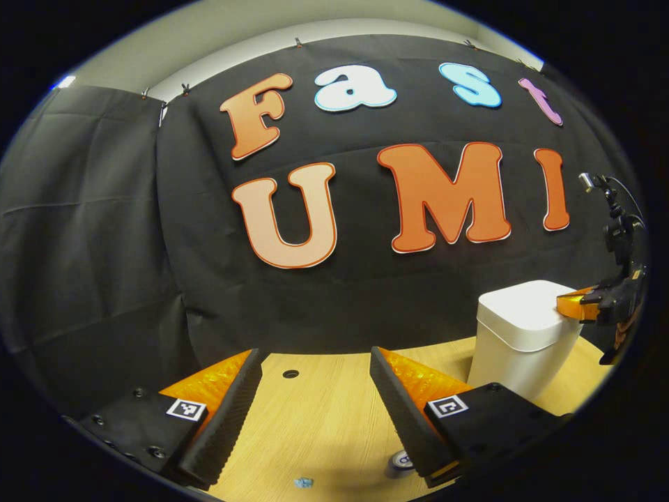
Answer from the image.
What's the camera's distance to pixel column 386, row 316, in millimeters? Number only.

620

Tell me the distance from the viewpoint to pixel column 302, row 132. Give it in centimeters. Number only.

55.1

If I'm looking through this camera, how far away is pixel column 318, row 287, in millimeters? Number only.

638

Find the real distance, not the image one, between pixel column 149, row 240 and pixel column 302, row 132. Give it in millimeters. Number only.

638

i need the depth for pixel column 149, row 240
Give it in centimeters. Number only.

56.6

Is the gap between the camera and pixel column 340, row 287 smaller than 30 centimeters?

No.

